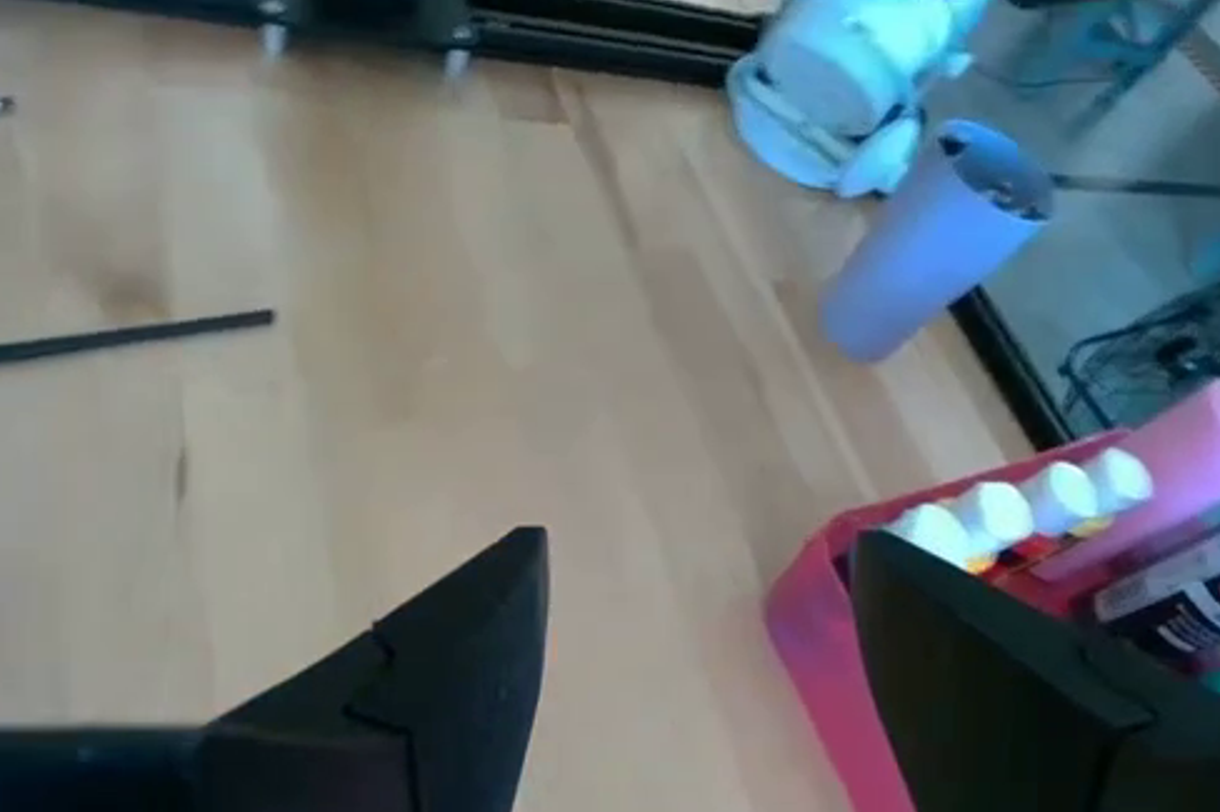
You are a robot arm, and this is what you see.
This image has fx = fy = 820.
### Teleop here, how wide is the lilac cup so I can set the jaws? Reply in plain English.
About 0.067 meters across.

